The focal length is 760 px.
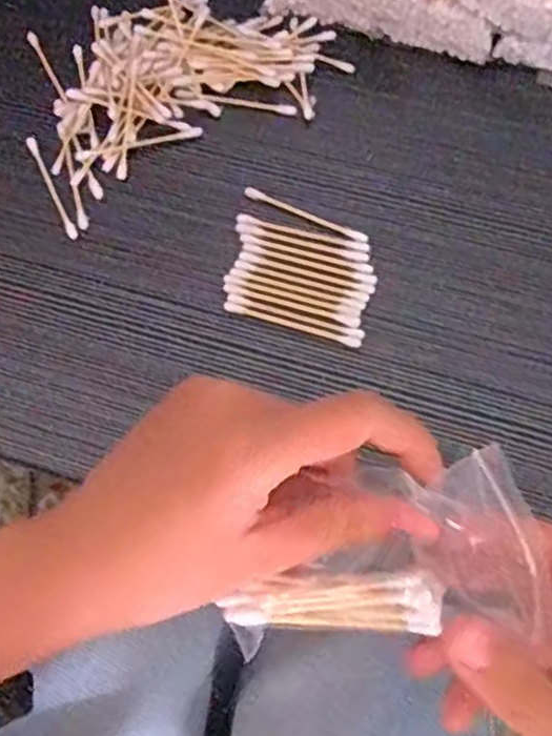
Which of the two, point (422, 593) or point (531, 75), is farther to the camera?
point (531, 75)

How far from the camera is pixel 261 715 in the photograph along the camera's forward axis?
390mm

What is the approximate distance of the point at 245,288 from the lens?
0.39m

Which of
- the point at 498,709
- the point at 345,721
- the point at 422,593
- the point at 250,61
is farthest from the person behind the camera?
the point at 250,61

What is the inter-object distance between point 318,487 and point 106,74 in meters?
0.29

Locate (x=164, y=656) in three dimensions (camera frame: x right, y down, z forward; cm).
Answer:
(-5.4, 13.6, 37.7)

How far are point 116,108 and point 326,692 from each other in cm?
32.2

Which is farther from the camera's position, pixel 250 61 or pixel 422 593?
pixel 250 61

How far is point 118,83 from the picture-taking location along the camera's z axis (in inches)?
16.28

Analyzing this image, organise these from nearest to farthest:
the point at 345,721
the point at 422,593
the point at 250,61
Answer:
the point at 422,593 < the point at 345,721 < the point at 250,61

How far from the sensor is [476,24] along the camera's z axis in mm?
407

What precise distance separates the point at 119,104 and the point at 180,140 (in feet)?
0.13

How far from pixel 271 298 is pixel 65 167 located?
14.1 cm

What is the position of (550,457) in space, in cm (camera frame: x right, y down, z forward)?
(13.1, 4.2, 37.6)

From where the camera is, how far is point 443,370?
1.257ft

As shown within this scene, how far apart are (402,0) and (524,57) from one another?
0.258 ft

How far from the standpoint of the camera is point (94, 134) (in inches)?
16.39

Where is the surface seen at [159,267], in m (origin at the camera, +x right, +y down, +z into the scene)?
(-0.061, -0.053, 0.388)

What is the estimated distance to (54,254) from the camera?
1.296 ft

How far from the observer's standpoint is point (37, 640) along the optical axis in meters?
0.25

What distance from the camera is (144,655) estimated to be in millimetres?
374

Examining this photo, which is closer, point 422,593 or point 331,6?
point 422,593

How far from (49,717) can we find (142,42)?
35.7 cm
